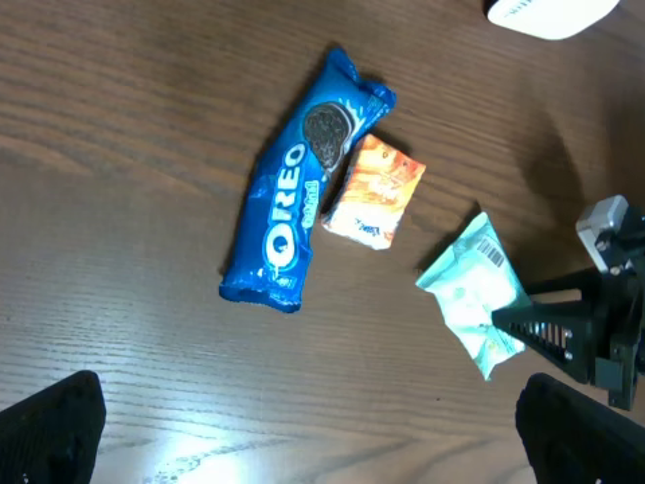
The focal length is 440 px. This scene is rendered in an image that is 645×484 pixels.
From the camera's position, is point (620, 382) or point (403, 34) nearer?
point (620, 382)

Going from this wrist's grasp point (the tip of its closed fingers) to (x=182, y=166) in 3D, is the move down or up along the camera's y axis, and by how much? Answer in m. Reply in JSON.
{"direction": "up", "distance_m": 0.088}

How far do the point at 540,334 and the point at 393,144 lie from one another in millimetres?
189

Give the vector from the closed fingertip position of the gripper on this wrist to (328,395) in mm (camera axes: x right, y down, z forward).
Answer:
(8, 92, 260)

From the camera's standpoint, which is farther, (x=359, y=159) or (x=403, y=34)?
(x=403, y=34)

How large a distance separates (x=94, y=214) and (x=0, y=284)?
74mm

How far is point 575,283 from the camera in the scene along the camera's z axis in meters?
0.344

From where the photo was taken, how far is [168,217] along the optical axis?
306 millimetres

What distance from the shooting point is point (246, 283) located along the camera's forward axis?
30.5 centimetres

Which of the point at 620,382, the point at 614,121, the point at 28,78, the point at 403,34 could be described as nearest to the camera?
the point at 28,78

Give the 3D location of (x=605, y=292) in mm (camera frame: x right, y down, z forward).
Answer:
(202, 36, 316)

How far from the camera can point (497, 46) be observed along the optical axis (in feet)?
1.236

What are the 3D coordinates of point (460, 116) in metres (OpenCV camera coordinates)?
(0.116, -0.106, 0.371)

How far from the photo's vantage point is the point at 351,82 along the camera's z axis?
0.315m

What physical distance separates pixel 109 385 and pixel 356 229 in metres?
0.208

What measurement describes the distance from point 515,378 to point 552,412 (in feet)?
1.209

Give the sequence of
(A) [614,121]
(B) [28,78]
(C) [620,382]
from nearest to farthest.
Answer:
1. (B) [28,78]
2. (C) [620,382]
3. (A) [614,121]

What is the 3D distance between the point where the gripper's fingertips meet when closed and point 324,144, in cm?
22.7

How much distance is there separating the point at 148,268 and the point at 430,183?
23.2cm

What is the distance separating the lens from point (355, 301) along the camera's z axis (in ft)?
1.168

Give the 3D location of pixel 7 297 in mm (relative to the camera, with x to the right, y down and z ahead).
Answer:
(-207, 37, 278)

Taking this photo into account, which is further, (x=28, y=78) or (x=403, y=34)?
(x=403, y=34)

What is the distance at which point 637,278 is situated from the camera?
0.968ft

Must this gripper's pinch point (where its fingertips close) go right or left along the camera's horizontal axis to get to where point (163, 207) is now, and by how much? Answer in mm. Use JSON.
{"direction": "left", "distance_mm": 109}

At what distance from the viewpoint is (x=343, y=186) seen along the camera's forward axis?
31.3cm

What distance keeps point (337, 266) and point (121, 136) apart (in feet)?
0.603

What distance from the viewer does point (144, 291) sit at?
30.4 centimetres
